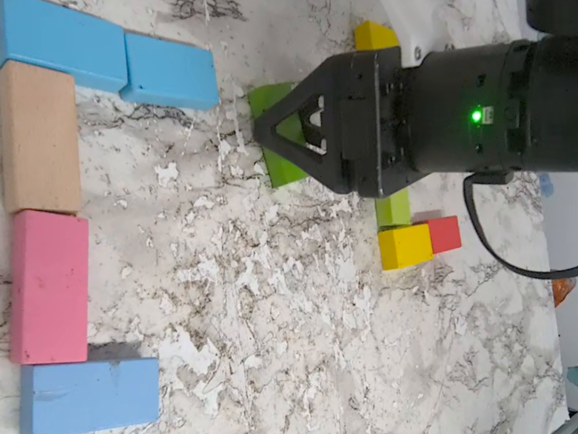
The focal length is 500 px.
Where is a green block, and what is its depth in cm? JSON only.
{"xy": [292, 132], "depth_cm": 30.5}
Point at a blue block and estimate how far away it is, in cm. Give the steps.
Pixel: (50, 35)
Endpoints: (54, 69), (68, 8)
Apparent size = sqrt((68 - 54)^2 + (69 - 8)^2) = 63 px
Physical size ≈ 2.9 cm
Depth = focal length * physical size / apparent size = 500 * 2.9 / 63 = 23.0 cm
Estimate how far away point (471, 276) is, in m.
0.521
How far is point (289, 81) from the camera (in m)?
0.356
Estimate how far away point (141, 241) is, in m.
0.263
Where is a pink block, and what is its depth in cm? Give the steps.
Pixel: (50, 236)
Endpoints: (13, 287), (88, 289)
Apparent size = sqrt((88 - 13)^2 + (289 - 287)^2) = 75 px
Physical size ≈ 3.0 cm
Depth = focal length * physical size / apparent size = 500 * 3.0 / 75 = 20.0 cm
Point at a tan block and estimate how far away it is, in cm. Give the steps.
Pixel: (41, 172)
Endpoints: (36, 67), (43, 210)
Apparent size = sqrt((43 - 36)^2 + (210 - 67)^2) = 143 px
Physical size ≈ 6.0 cm
Depth = focal length * physical size / apparent size = 500 * 6.0 / 143 = 21.0 cm
